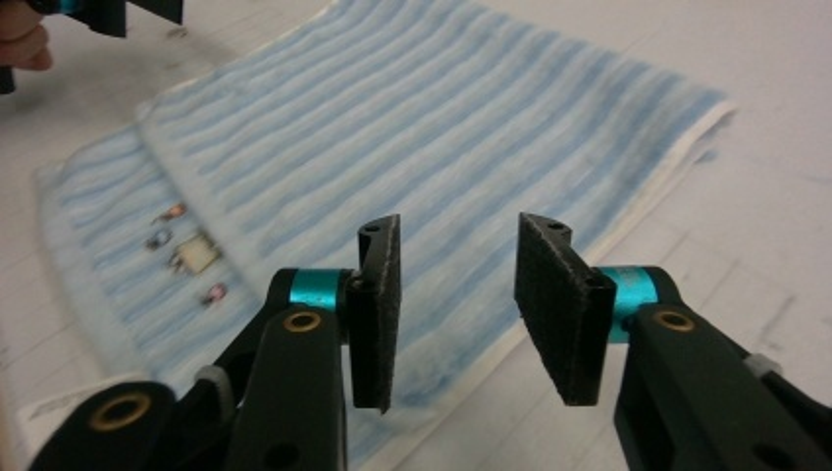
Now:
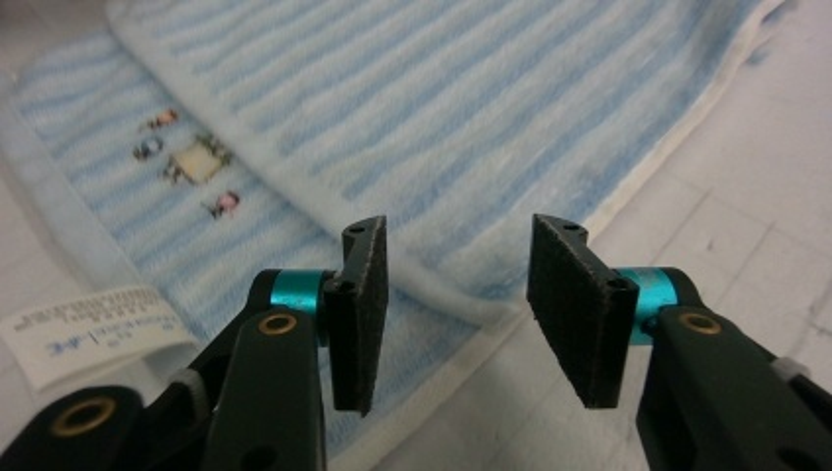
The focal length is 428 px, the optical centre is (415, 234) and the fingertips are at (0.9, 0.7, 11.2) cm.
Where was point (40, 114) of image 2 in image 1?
[76, 204]
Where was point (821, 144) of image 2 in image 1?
[781, 196]
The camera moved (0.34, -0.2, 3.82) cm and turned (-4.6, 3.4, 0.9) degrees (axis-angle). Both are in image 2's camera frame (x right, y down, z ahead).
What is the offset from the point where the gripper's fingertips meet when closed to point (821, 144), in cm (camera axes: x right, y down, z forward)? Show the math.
Match in image 1: (781, 196)
Lens distortion: small
Without the rotation = (781, 196) rotated by (4.6, -3.4, -0.9) degrees = (742, 158)
Parallax in x = 742 - 821 = -79 px
Pixels from centre = 742 - 415 = 327 px
Depth = (focal length × move right - pixels from centre × move ahead) / parallax = (428 × 0.34 - 327 × 3.82) / (-79) = (145.52 - 1249.14) / (-79) = -1103.62 / (-79) = 14.0 cm
Right of the camera = (x - centre x) × depth / focal length = (821 - 415) × 14.0 / 428 = 13.3 cm
Down from the camera = (y - centre y) × depth / focal length = (144 - 234) × 14.0 / 428 = -2.9 cm
Offset = (right, down, depth) - fingertips = (13.3, -2.9, 14.0) - (0.9, 0.7, 11.2) = (12.4, -3.6, 2.8) cm
Would the fingertips close on that exact spot? no
